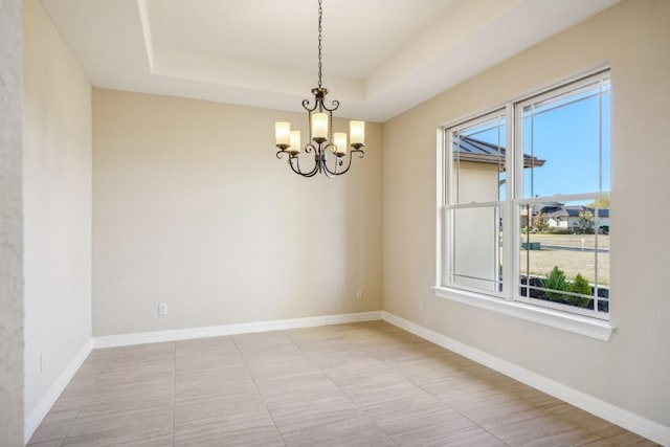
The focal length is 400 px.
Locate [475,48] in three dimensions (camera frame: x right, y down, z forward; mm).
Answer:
(1144, -1420, 3217)

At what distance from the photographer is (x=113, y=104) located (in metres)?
4.16

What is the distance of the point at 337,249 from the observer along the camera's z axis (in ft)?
17.0

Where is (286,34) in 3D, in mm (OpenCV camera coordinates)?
(-446, -1734, 3625)

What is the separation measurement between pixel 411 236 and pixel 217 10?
10.2ft

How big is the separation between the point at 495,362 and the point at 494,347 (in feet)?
0.44

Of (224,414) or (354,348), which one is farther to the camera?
(354,348)

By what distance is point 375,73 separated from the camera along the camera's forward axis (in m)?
4.45

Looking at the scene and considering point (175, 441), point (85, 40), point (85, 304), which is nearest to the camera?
point (175, 441)

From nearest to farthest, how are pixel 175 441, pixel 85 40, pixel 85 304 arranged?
pixel 175 441, pixel 85 40, pixel 85 304

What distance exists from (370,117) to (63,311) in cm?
394

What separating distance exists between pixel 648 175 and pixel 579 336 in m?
1.17

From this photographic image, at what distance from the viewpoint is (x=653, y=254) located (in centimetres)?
238

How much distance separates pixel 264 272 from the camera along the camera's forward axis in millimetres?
4793

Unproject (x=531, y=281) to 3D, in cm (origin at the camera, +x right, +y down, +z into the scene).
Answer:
(165, 48, 333)

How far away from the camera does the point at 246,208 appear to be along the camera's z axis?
471 centimetres

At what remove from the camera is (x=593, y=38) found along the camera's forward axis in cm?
274

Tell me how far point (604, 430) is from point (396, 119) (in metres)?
3.85

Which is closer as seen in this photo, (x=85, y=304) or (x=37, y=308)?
(x=37, y=308)

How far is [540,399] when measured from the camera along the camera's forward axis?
291 centimetres

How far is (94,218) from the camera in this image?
4.09m

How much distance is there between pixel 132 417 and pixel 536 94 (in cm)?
388

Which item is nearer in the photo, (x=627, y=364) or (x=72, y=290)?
(x=627, y=364)
